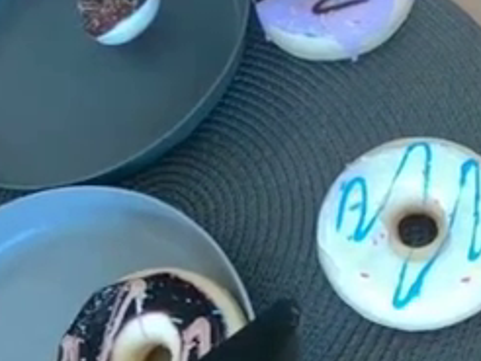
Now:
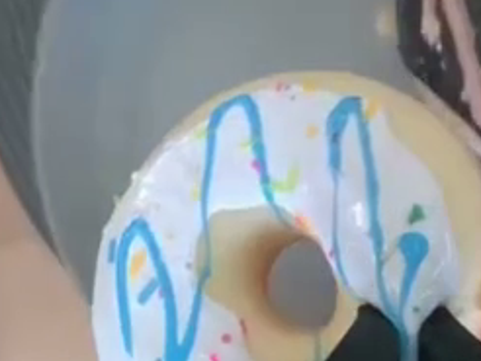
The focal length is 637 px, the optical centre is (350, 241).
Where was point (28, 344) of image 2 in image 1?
out of view
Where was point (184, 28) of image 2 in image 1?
out of view
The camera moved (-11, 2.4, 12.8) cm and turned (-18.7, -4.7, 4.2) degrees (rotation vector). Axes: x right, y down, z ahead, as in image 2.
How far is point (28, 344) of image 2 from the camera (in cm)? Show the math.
Match in image 1: out of view, so can't triangulate
Estimated depth ~ 20.7 cm
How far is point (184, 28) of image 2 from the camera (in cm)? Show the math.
Match in image 1: out of view, so can't triangulate
Estimated depth ~ 18.8 cm
